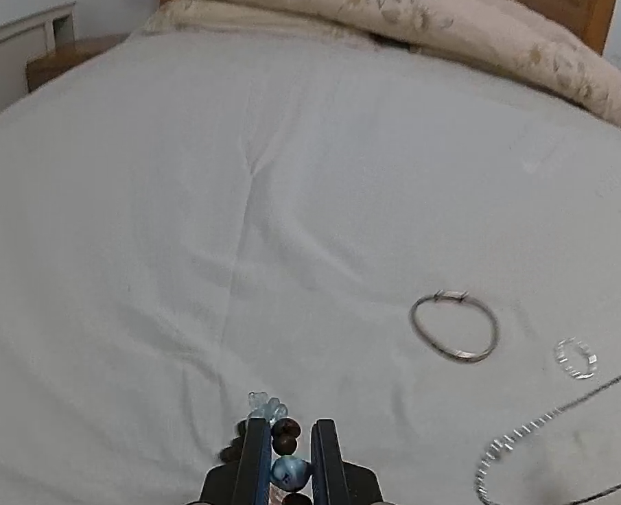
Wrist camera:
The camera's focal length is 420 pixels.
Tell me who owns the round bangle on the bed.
I can't tell from the photo who owns the bangle.

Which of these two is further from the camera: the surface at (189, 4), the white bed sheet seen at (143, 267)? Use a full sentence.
Given the surface at (189, 4) and the white bed sheet seen at (143, 267), the farther one from the lens is the surface at (189, 4).

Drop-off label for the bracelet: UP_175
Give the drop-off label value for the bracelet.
The drop-off label for the bracelet is UP_175.

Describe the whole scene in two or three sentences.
A bed with a white sheet fills most of the view, with a cream floral cover bunched up at the far end near a wooden headboard. Several pieces of jewelry lie on the sheet toward the right, including a round bangle, a small clear ring-shaped piece and a chain with silvery beads. A dark two-jawed gripper reaches in from the bottom, where there are blue and dark brown beads.

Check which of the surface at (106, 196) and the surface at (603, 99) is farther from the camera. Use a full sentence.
Seen from the camera, of the surface at (106, 196) and the surface at (603, 99) the further one is the surface at (603, 99).

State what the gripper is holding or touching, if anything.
The gripper has a beaded piece with blue and dark brown beads between its jaws.

